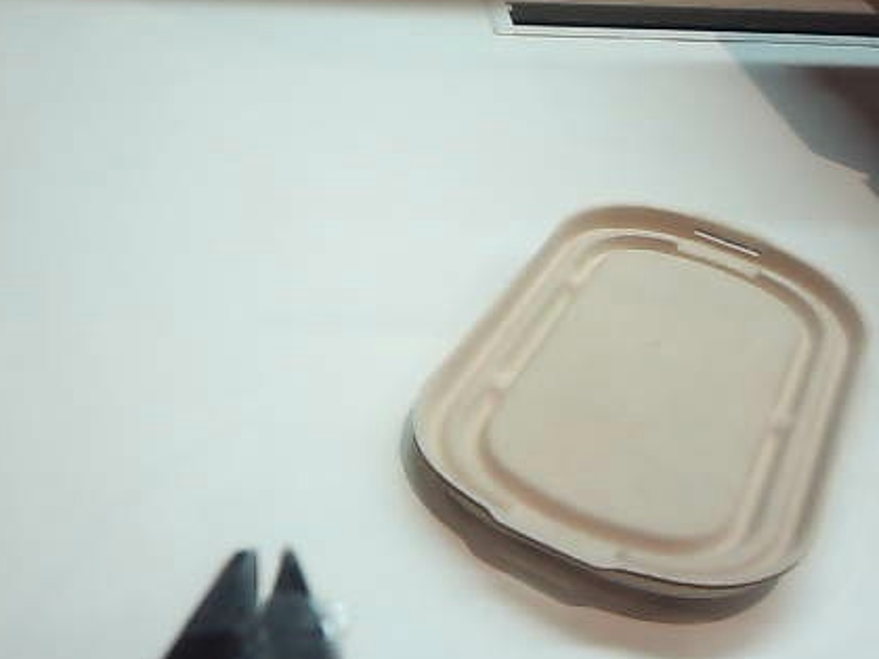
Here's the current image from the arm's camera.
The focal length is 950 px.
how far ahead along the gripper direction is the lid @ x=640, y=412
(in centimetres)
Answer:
18.7 centimetres
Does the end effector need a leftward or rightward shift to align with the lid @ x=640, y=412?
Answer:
right
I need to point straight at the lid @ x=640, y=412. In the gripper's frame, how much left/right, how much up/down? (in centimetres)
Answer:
right 10.3 centimetres; down 14.0 centimetres
